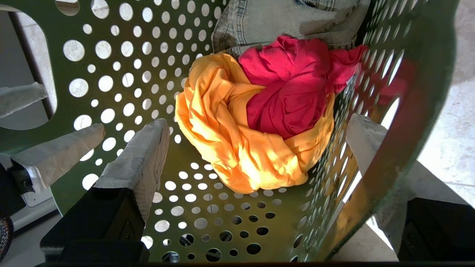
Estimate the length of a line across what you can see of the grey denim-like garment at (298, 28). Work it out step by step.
Physical span ~ 21.9 cm
Edges: (215, 28), (358, 28)
Span in the image = 358 - 215 = 143 px
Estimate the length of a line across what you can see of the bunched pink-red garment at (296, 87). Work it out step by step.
Physical span ~ 12.5 cm
Edges: (288, 138), (304, 39)
Span in the image = sqrt((304 - 288)**2 + (138 - 39)**2) = 100 px
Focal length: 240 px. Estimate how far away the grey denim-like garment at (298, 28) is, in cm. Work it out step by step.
Depth = focal length * physical span / span in the image = 240 * 21.9 / 143 = 36.8 cm
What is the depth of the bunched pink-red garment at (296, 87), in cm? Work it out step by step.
Depth = focal length * physical span / span in the image = 240 * 12.5 / 100 = 30.0 cm
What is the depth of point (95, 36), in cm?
25.1
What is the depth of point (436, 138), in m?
0.363
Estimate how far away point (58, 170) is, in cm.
20.4
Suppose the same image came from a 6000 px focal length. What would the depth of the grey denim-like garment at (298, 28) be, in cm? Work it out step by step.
Depth = focal length * physical span / span in the image = 6000 * 21.9 / 143 = 918.9 cm
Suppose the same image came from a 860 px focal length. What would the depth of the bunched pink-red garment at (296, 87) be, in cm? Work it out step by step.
Depth = focal length * physical span / span in the image = 860 * 12.5 / 100 = 107.5 cm
